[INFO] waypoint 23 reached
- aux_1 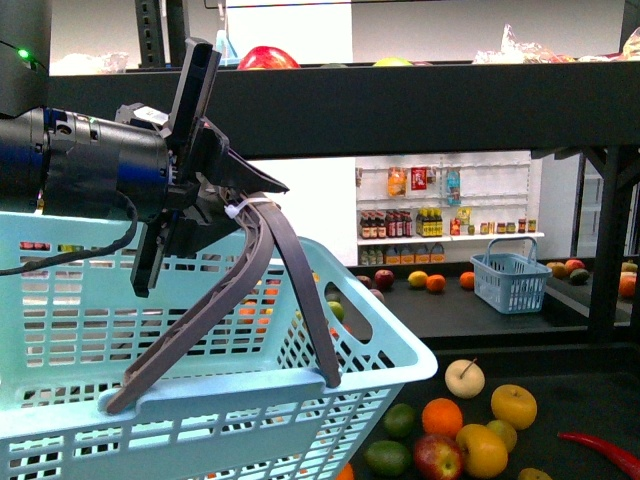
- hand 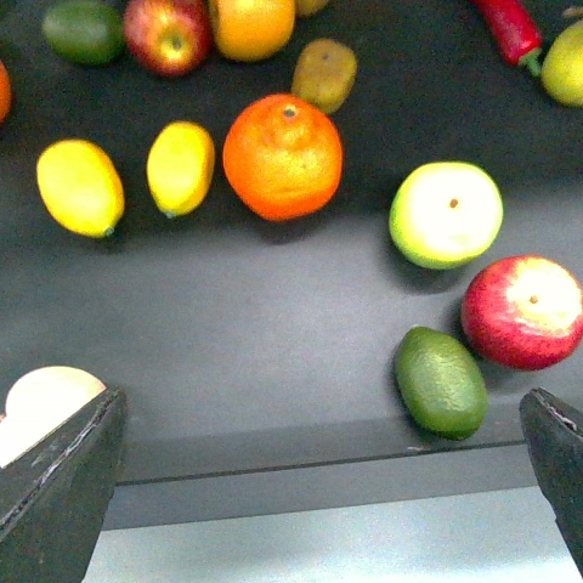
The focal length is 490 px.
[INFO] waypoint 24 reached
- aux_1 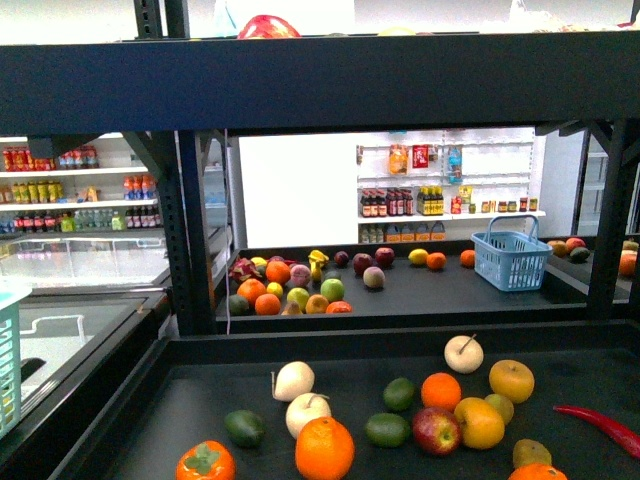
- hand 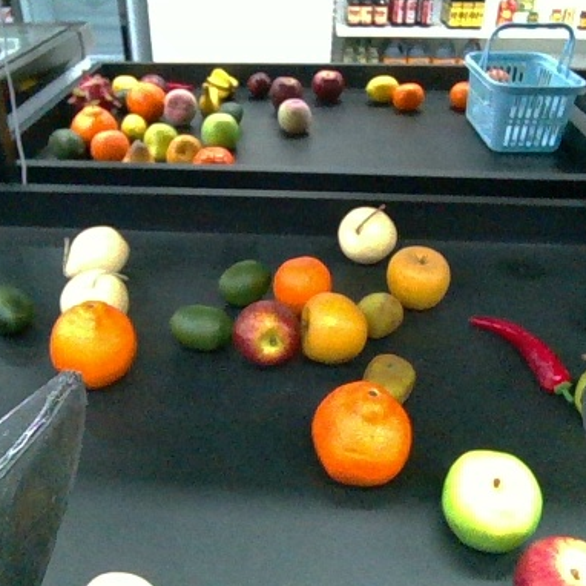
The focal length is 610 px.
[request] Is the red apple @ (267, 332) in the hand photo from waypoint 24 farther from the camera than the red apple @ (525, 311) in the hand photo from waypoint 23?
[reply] yes
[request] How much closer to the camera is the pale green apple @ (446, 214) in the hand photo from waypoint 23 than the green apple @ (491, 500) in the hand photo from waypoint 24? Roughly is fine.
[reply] 16 cm
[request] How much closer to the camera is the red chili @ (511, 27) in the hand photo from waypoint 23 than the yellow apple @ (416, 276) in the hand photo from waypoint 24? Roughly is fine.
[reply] 36 cm
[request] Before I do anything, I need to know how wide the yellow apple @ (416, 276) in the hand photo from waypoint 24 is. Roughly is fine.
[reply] 9 cm
